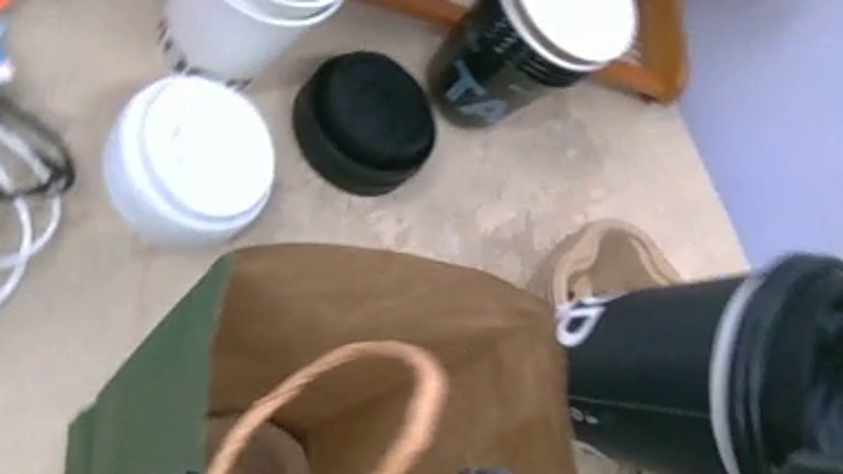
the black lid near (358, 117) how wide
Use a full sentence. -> To grasp the black lid near (358, 117), the gripper must open about 8.5 centimetres.
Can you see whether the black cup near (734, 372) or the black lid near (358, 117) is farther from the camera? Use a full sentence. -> Between the black cup near (734, 372) and the black lid near (358, 117), the one lying at greater depth is the black lid.
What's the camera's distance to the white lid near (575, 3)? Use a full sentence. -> Relative to the camera, the white lid near (575, 3) sits at a depth of 56.6 centimetres.
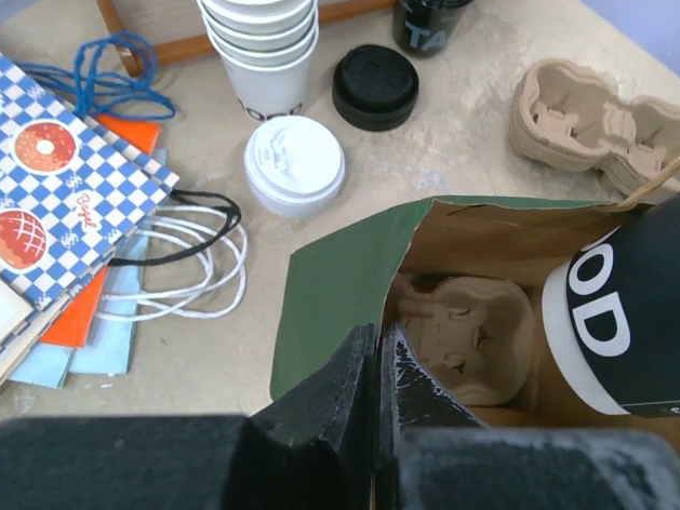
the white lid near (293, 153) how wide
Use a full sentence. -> To grasp the white lid near (293, 153), the gripper must open about 8.8 centimetres.
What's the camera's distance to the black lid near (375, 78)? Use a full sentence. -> Relative to the camera, the black lid near (375, 78) sits at a depth of 46.7 centimetres.
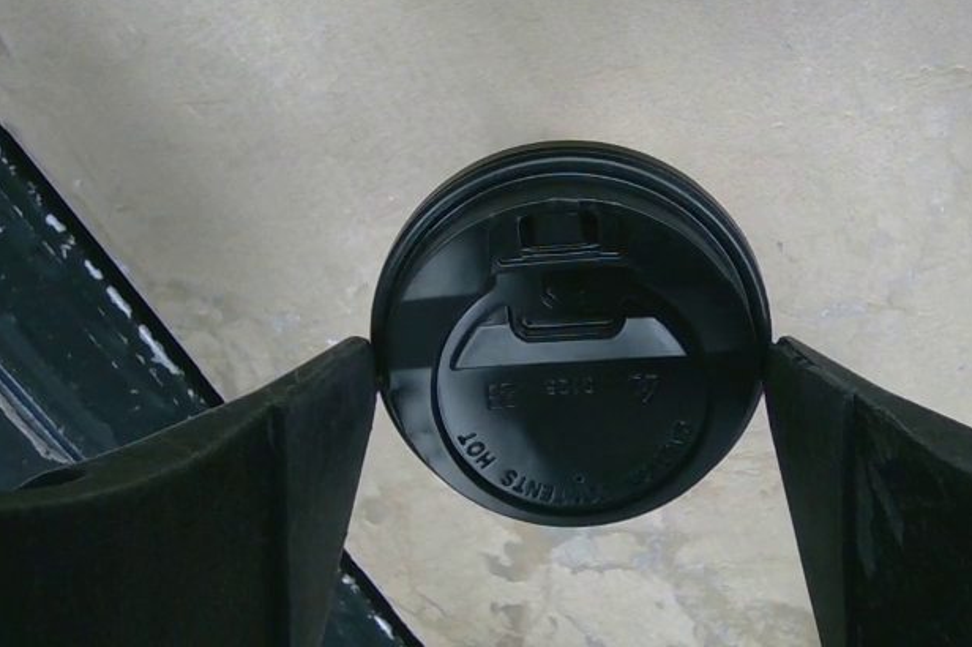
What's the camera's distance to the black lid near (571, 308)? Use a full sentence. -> Relative to the camera, the black lid near (571, 308) sits at a depth of 14.1 centimetres.
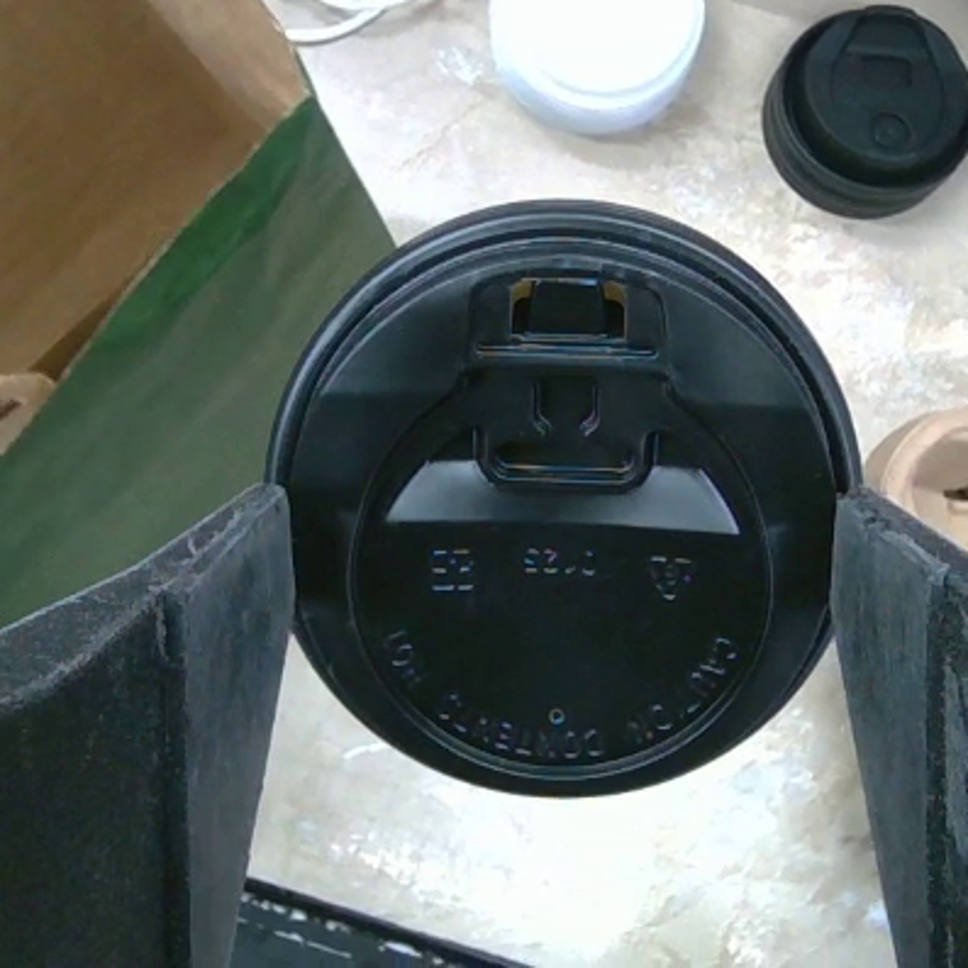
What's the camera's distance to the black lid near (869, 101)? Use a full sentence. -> Relative to the camera, the black lid near (869, 101) sits at a depth of 44.4 centimetres.
